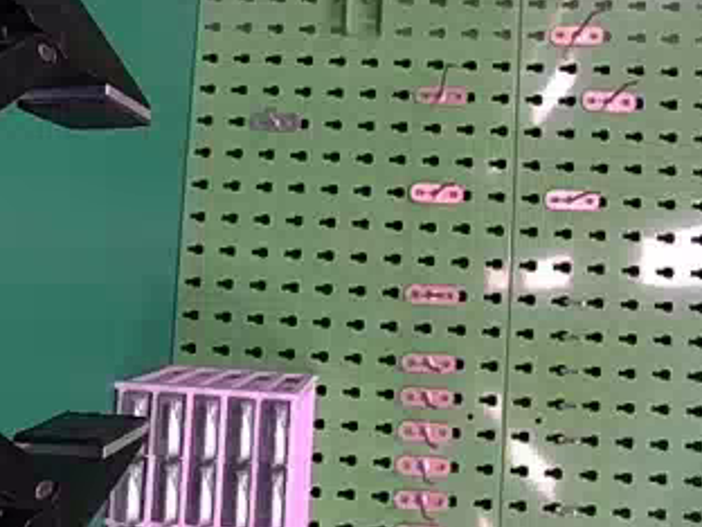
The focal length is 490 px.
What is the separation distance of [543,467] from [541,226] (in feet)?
1.09

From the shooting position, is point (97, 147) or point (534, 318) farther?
point (534, 318)

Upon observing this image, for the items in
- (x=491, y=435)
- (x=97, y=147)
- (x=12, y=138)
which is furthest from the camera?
(x=491, y=435)

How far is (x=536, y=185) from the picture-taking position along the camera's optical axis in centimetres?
70.9

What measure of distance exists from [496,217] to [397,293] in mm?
185

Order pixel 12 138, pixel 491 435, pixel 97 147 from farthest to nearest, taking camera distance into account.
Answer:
pixel 491 435, pixel 97 147, pixel 12 138

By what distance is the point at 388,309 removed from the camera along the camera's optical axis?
71.2 cm

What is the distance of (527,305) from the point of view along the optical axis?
27.25 inches

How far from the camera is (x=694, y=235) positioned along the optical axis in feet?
2.20

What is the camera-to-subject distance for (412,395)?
2.142 ft

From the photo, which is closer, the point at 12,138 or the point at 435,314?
the point at 12,138

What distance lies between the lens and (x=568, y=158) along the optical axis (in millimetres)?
707

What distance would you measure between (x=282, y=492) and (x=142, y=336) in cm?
27.1

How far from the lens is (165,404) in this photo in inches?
22.56

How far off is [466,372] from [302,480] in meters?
0.26

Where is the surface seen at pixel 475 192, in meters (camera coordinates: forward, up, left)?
(0.716, 0.105, -0.186)

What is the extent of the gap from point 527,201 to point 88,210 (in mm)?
591

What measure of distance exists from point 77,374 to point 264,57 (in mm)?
518

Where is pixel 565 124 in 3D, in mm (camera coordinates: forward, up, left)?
(712, 206, -320)

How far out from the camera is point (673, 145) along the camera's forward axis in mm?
689

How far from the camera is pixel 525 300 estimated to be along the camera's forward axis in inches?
27.33

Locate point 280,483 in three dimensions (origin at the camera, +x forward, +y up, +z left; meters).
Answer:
(0.553, -0.251, 0.081)

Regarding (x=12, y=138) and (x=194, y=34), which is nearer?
(x=12, y=138)
